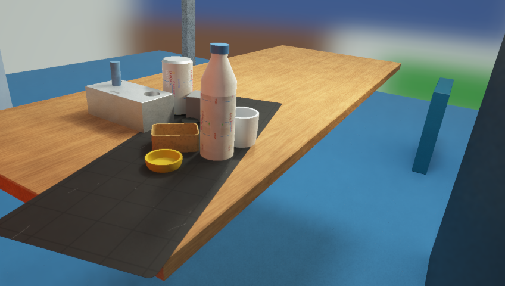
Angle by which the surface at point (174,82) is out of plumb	0 degrees
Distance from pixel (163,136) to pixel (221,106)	12.1 cm
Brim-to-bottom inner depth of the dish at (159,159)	1.3 cm
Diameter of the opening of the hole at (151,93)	3.4 cm
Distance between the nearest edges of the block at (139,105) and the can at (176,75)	1.8 cm
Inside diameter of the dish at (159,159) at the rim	5.2 cm
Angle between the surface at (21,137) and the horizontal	0 degrees
